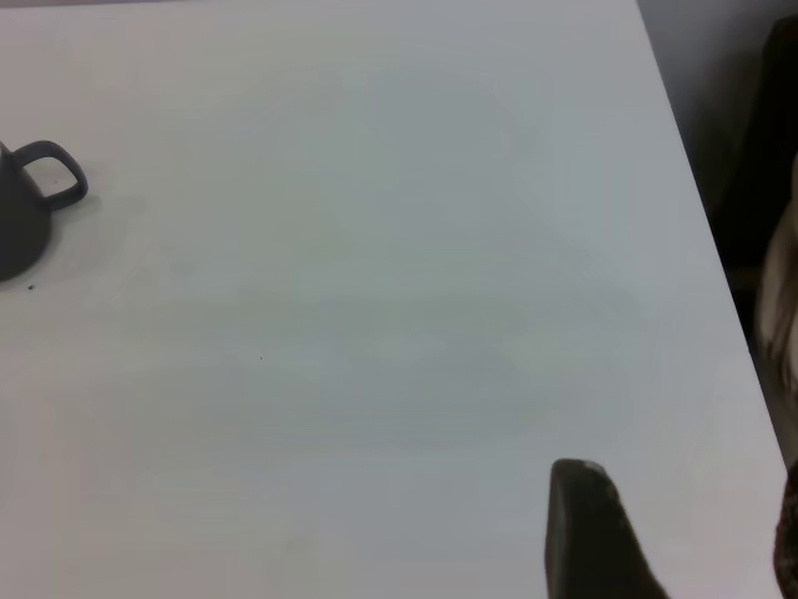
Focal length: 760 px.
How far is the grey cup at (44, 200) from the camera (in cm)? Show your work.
Real span ≈ 8.2 cm
Edges: (44, 141), (44, 252)
Apparent span = 252 - 141 = 111 px
Distance from the camera = focal length × real span / apparent span = 760 × 8.2 / 111 = 56.1 cm
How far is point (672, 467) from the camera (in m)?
0.480
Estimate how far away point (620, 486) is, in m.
0.475
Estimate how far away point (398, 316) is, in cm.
54.1
